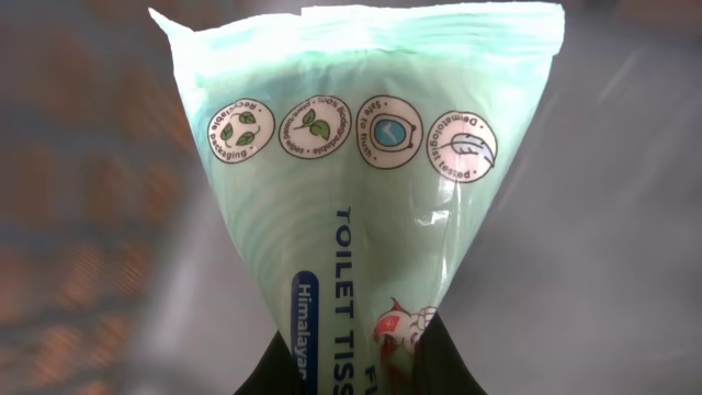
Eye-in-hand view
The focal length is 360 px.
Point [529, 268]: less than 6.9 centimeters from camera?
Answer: No
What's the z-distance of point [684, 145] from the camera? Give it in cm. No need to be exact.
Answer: 12 centimeters
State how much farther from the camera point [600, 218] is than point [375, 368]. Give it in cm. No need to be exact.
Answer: 6 centimeters
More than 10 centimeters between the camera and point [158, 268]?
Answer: Yes
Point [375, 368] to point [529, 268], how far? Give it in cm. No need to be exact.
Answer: 10 centimeters
